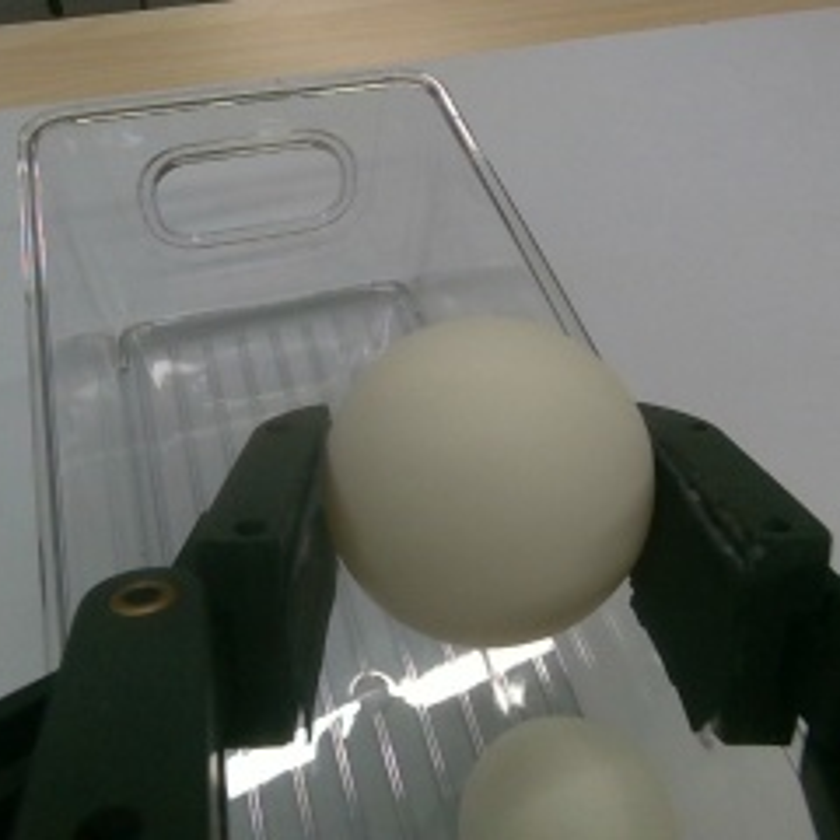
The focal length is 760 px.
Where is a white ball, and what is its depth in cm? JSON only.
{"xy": [561, 782], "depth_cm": 13.1}
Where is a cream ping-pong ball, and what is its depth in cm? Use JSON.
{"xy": [491, 449], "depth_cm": 7.2}
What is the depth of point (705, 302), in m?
0.26
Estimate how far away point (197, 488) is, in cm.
20.4
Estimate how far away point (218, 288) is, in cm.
24.1
